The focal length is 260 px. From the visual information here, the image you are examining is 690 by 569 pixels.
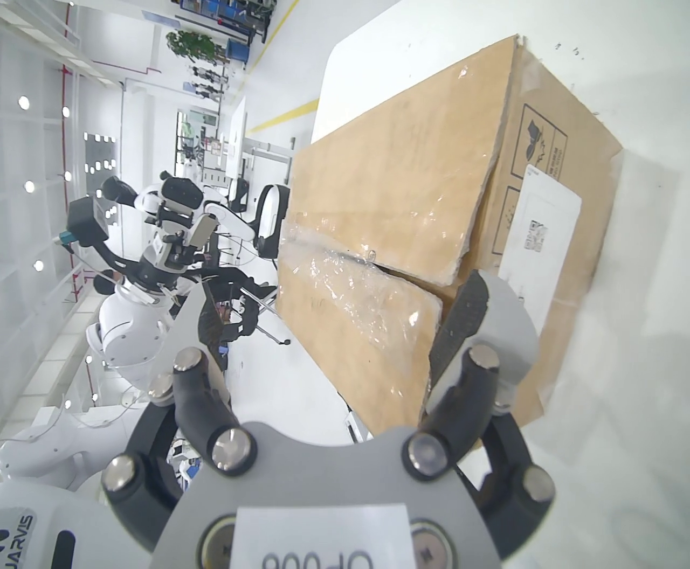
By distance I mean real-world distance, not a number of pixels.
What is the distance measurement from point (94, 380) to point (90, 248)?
6985 mm

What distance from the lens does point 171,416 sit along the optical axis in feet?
0.25

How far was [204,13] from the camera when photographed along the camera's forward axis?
424.2 cm

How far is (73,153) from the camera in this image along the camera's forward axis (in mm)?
5062

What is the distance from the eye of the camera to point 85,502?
12.98 inches

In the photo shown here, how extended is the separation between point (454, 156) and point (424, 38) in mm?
376

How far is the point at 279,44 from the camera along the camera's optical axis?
11.017 feet

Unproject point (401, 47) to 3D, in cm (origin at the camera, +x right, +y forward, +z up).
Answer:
(10.6, 40.1, 37.7)

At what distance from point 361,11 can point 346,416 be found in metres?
2.68

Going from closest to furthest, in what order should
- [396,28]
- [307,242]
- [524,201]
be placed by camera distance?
1. [524,201]
2. [307,242]
3. [396,28]

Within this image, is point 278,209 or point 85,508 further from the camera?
point 278,209

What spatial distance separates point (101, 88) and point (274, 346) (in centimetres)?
688.8

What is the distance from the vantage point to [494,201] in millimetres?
115

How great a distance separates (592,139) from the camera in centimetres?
14.6

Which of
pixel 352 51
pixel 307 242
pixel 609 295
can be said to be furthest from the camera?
pixel 352 51

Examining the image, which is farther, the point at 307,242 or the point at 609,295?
the point at 307,242

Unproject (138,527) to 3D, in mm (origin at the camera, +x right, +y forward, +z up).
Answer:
(-47, 56, -59)

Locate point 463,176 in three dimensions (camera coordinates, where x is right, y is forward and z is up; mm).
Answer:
(61, 123, 49)

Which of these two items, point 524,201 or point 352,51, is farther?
point 352,51

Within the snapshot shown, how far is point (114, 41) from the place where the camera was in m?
4.71

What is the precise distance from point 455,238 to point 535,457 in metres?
0.25

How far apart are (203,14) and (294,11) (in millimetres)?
2773

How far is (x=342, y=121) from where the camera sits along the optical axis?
57.3 cm
